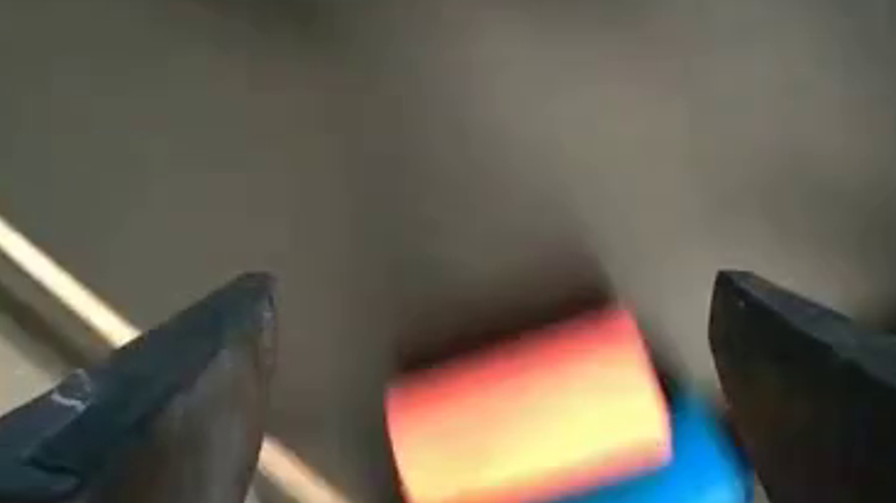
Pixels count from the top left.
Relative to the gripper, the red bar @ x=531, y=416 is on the right.
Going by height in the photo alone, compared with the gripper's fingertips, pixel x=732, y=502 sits lower.
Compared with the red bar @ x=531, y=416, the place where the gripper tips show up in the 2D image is higher.
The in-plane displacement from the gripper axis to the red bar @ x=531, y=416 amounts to 1 centimetre to the right and 7 centimetres down.
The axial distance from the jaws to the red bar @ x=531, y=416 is 7 centimetres.
